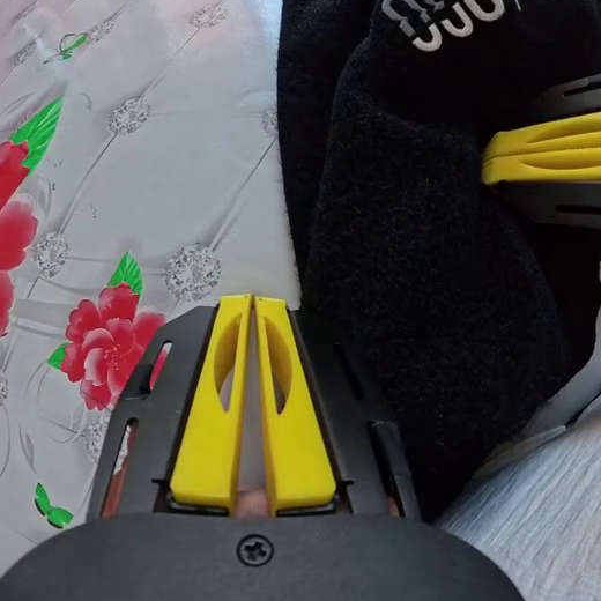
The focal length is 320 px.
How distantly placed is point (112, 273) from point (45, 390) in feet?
0.331

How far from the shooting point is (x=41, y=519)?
0.162 m

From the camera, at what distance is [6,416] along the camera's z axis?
177 millimetres

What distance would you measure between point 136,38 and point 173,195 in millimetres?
186

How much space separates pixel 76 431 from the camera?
0.174 m

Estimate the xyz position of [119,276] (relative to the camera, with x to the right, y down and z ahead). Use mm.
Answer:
(-117, -16, 189)

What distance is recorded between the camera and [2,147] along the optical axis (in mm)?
204

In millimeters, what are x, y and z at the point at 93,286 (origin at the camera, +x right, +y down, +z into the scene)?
(-138, -10, 189)

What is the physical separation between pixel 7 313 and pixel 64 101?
0.640 ft

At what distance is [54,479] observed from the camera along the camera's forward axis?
168 mm

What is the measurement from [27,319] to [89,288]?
2.58 inches

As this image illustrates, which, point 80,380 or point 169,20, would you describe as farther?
point 169,20

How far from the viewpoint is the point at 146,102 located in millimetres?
205

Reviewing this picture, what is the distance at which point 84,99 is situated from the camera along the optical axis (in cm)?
20.7

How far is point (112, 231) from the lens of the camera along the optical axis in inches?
7.60

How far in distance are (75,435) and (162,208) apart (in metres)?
0.165

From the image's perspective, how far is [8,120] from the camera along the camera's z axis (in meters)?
0.208

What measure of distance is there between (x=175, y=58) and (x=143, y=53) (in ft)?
0.119

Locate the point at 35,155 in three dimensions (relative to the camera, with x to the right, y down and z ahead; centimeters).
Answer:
(-22.4, -12.6, 20.1)
